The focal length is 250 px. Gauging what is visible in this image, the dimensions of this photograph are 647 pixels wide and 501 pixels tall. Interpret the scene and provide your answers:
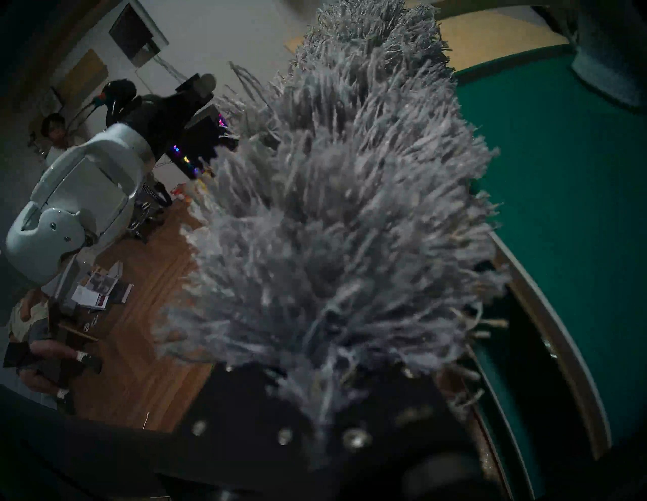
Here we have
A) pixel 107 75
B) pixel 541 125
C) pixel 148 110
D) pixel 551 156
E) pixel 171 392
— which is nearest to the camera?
pixel 551 156

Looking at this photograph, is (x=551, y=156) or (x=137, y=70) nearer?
(x=551, y=156)

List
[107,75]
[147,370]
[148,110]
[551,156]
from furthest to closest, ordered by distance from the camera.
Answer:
[107,75] > [147,370] > [148,110] > [551,156]

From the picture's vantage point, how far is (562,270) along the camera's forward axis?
0.155 meters

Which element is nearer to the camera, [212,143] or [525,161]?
[525,161]

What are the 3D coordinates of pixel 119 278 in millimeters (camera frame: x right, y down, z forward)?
(-1765, 260, 1961)

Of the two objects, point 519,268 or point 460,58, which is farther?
point 460,58

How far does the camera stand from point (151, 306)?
157.9 centimetres

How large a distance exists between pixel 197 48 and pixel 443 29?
6.215 ft

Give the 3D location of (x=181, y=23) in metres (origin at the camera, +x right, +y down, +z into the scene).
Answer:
(-1.009, -1.656, 1.413)

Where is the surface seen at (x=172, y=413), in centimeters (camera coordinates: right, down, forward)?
(-73.4, 81.7, 107.1)

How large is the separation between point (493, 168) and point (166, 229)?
7.880 ft

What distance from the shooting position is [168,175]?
86.16 inches

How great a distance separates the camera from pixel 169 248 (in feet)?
6.149

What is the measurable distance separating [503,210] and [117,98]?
0.454 meters

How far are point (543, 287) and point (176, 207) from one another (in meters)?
2.613

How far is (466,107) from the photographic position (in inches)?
11.42

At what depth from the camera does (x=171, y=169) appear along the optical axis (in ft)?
7.070

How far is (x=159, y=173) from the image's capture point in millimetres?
2163

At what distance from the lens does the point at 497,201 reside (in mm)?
207

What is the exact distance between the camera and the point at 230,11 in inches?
57.17

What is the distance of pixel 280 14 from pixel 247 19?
25.1 centimetres

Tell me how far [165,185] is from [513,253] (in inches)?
107.25
